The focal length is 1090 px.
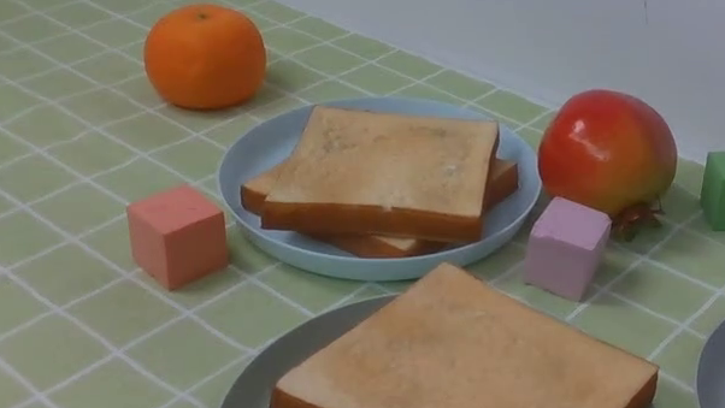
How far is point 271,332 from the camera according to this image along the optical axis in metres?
0.55

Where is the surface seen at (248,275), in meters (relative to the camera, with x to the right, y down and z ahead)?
(-0.059, 0.037, 0.587)

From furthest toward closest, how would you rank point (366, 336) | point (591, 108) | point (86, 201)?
point (86, 201) > point (591, 108) > point (366, 336)

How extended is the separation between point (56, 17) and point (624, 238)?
1.632ft

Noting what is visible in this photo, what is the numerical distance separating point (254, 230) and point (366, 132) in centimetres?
9.7

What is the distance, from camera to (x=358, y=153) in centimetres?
62.5

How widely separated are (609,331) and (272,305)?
0.17m

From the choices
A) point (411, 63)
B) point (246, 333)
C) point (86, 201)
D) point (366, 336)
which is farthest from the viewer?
point (411, 63)

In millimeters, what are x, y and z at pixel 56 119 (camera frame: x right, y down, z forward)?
(-196, -55, 736)

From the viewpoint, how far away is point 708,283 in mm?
572

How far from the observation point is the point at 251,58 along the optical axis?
0.73m

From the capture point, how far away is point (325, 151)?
0.63 m

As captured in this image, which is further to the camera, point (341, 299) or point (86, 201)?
point (86, 201)

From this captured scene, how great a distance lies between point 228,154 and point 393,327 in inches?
8.79

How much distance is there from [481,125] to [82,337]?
25.3 centimetres

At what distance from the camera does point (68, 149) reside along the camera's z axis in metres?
0.70

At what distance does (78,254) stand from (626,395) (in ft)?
1.01

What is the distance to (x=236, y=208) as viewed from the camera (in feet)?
2.07

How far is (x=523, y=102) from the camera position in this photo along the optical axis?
2.487ft

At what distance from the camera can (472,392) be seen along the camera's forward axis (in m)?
0.44

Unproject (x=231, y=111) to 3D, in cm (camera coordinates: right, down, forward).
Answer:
(-8.7, -6.2, 74.5)

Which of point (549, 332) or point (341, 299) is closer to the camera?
point (549, 332)

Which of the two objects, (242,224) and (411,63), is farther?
(411,63)
